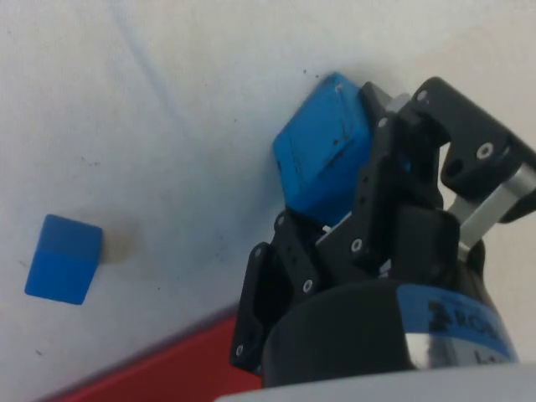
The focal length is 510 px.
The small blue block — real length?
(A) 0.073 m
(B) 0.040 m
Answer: (B)
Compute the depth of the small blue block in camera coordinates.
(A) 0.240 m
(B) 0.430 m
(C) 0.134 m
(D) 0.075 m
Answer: (A)
